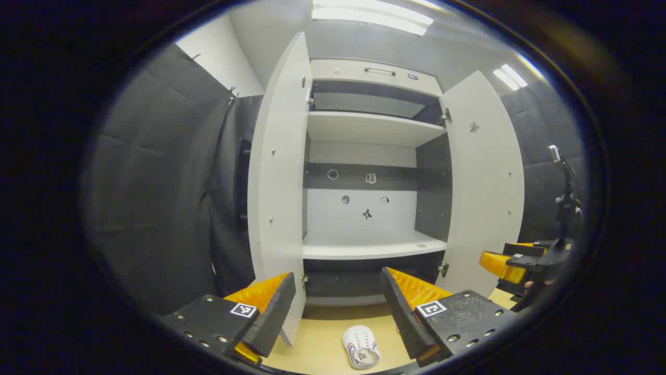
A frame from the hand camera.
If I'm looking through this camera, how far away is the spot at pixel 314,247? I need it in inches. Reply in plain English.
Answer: The spot at pixel 314,247 is at a depth of 18in.
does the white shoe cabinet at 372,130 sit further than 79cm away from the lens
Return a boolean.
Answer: false
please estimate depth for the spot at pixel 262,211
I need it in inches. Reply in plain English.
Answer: The spot at pixel 262,211 sits 7in from the camera.
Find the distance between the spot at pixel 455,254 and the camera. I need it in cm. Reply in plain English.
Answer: Looking through the camera, the spot at pixel 455,254 is about 37cm away.
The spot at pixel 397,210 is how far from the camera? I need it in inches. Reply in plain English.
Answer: The spot at pixel 397,210 appears at a camera distance of 26in.
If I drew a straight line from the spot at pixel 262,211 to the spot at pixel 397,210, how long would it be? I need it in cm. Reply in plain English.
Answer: The distance separating the spot at pixel 262,211 and the spot at pixel 397,210 is roughly 60cm.
